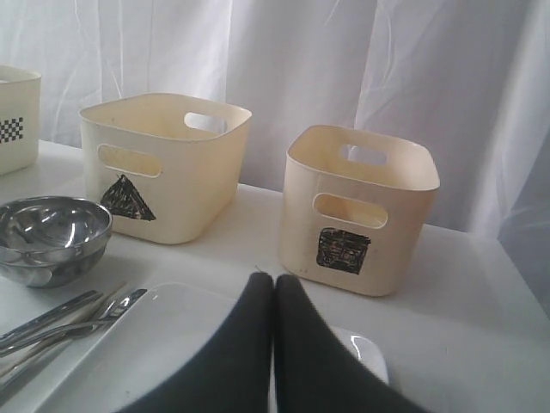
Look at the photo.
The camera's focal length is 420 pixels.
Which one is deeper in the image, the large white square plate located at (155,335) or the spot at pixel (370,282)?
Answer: the spot at pixel (370,282)
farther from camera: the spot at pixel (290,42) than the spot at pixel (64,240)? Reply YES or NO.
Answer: YES
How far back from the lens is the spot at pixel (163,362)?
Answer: about 36.2 cm
